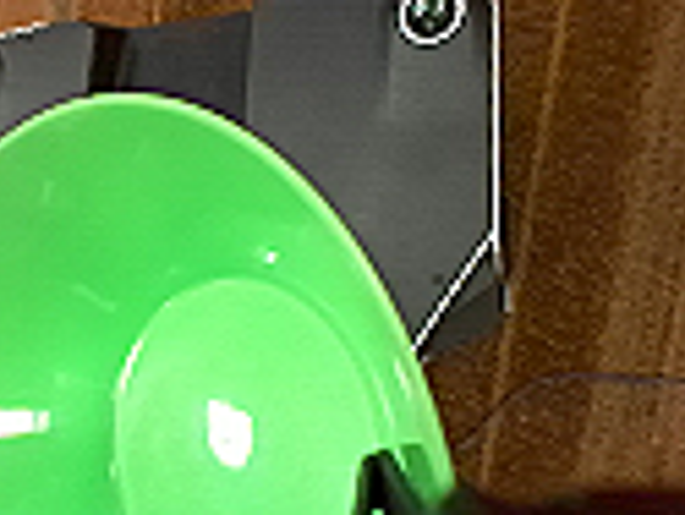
the lime-green bowl located at (139, 342) depth from viewpoint (centimeters) = 18.9
distance from camera to the point at (649, 183) (centimeters) = 63.8
farther from viewpoint the point at (52, 106) vs the point at (221, 304) = point at (52, 106)
more remote of the point at (391, 238) and the point at (178, 249) = point at (391, 238)
the point at (589, 139) z distance from camera (centimeters) = 65.5
the point at (30, 430) range from camera (centimeters) = 17.4
est. distance the point at (178, 249) to the point at (391, 238) (centimeters) = 26.3
